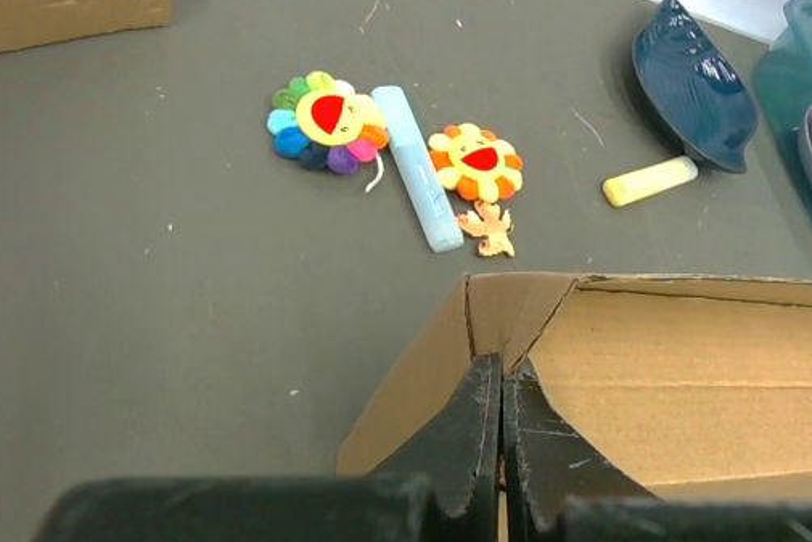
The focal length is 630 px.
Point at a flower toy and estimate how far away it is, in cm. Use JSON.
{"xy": [323, 127], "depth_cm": 37.5}
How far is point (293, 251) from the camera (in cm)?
35.0
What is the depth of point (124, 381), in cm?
28.3
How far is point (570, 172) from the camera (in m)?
0.494
